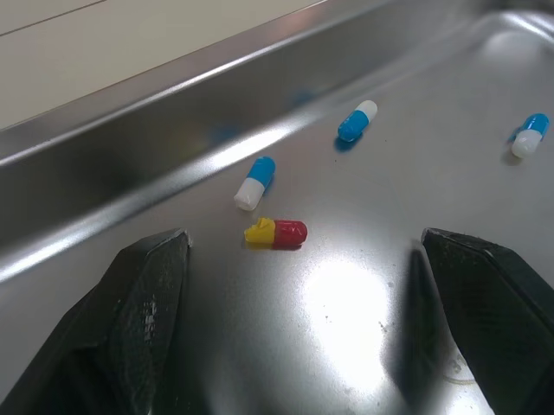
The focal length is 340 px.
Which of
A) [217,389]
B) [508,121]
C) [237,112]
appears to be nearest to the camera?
[217,389]

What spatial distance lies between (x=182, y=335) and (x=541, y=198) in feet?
0.422

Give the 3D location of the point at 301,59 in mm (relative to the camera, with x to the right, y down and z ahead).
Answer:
(7, -52, 117)

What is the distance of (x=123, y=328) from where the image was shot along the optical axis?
58 mm

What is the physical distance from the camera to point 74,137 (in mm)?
93

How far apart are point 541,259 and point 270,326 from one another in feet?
0.293

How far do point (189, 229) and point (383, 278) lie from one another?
6.3cm

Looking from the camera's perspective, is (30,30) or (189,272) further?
(30,30)

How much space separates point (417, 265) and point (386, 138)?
5.0cm

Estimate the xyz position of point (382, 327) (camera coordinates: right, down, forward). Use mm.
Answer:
(29, 34, 98)

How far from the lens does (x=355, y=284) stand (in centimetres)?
10.3

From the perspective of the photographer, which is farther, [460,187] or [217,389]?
[460,187]

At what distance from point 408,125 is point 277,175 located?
0.056 metres

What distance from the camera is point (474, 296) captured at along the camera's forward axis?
2.98 inches

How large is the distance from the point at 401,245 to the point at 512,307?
46mm

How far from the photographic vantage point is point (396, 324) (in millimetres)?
98

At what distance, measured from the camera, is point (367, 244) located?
0.109 m

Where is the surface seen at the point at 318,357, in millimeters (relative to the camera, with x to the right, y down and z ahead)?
(10, 41, 93)

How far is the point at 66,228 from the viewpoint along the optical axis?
100 millimetres

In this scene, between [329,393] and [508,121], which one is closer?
[329,393]

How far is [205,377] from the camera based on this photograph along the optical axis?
8.9cm

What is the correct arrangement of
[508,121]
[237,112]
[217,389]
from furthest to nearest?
1. [508,121]
2. [237,112]
3. [217,389]

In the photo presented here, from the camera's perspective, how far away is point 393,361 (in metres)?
0.093
